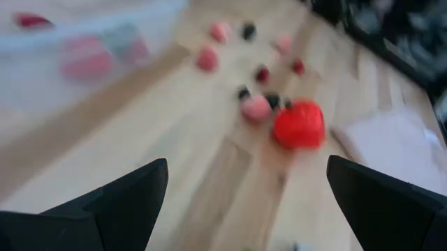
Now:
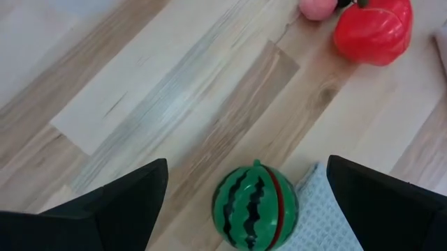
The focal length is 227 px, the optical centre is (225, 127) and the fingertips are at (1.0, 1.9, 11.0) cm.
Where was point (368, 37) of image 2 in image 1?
[301, 129]
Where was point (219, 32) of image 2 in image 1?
[181, 128]
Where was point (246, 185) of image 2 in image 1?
out of view
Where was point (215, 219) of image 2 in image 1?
out of view
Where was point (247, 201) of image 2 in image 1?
out of view
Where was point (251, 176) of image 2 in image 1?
out of view
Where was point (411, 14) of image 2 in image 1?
[321, 114]
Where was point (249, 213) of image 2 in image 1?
out of view
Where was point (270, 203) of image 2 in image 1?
out of view
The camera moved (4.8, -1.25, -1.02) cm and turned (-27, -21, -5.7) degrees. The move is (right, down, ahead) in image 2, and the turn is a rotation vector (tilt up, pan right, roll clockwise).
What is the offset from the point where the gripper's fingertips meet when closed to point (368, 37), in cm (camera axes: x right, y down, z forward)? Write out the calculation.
Same point in image 1: (301, 129)
Lens distortion: small
With the camera's turn undone = (301, 129) rotated by (27, 21, 5.7) degrees = (438, 15)
Parallax in x = 438 - 368 = 70 px
Pixels from centre = 438 - 225 = 213 px
Depth = (focal length * move right - pixels from centre * move ahead) / parallax = (227 * 4.8 - 213 * (-1.02)) / 70 = (1089.6 - (-217.26)) / 70 = 1306.86 / 70 = 18.7 cm
Right of the camera ~ 11.9 cm
Down from the camera ~ -7.6 cm
From the fingertips = (right, down, depth) - fingertips = (11.9, -7.6, 18.7) - (1.0, 1.9, 11.0) = (10.9, -9.5, 7.7) cm
Between the fingers? no
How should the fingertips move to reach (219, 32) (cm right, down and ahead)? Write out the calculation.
Same point in image 1: (181, 128)
Lens distortion: small
With the camera's turn undone = (181, 128) rotated by (27, 21, 5.7) degrees = (273, 11)
Parallax in x = 273 - 219 = 54 px
Pixels from centre = 273 - 225 = 48 px
Depth = (focal length * move right - pixels from centre * move ahead) / parallax = (227 * 4.8 - 48 * (-1.02)) / 54 = (1089.6 - (-48.96)) / 54 = 1138.56 / 54 = 21.1 cm
Right of the camera = (x - centre x) * depth / focal length = (219 - 225) * 21.1 / 227 = -0.6 cm
Down from the camera = (y - centre y) * depth / focal length = (32 - 127) * 21.1 / 227 = -8.8 cm
From the fingertips = (right, down, depth) - fingertips = (-0.6, -8.8, 21.1) - (1.0, 1.9, 11.0) = (-1.6, -10.7, 10.1) cm
Between the fingers? no
